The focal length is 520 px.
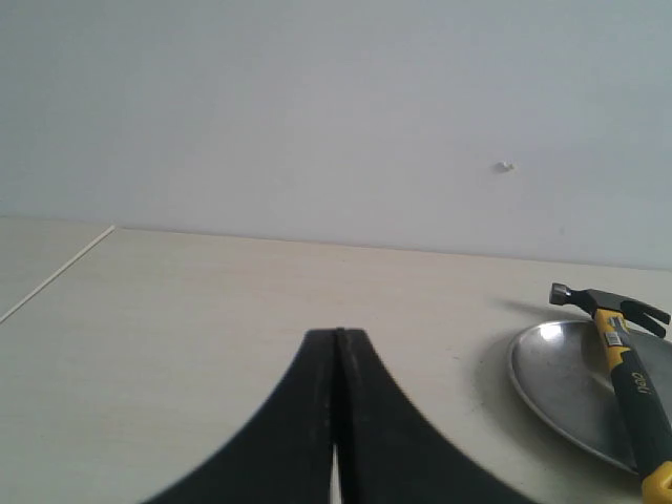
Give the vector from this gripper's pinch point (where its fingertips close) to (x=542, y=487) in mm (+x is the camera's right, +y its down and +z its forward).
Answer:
(140, 145, 237)

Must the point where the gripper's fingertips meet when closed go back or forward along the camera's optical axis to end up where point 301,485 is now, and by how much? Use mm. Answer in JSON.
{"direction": "back", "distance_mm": 58}

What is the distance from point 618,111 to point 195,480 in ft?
2.165

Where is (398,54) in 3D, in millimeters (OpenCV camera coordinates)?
(74, -201, 596)

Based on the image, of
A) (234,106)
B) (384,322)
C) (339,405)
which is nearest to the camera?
(339,405)

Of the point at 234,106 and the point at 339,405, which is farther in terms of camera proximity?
the point at 234,106

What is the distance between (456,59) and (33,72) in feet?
1.694

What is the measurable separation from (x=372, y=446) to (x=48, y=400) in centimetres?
42.9

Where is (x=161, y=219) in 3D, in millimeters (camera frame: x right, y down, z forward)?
(-241, -12, 722)

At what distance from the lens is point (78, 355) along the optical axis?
0.469 metres

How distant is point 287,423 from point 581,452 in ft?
1.278

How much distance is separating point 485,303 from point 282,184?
0.967ft

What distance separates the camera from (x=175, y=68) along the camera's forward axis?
2.065ft

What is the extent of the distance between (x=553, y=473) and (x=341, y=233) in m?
0.400

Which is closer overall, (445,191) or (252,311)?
(252,311)

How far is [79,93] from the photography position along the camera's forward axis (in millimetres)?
656

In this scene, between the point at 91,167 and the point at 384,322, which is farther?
the point at 91,167

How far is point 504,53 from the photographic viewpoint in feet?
1.918

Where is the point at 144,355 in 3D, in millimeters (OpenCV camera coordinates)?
(-173, 115, 473)

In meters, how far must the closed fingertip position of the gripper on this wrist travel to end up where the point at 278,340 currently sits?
0.391

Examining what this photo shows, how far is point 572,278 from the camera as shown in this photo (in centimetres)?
64.5

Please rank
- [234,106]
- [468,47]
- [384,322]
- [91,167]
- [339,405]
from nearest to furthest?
[339,405], [384,322], [468,47], [234,106], [91,167]

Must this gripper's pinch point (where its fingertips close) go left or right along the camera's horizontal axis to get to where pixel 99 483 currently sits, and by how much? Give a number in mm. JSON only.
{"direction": "left", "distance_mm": 158}

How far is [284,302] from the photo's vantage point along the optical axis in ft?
1.851

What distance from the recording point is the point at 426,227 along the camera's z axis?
687 mm

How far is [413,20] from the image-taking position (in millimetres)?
579

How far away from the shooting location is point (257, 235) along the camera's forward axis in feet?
2.354
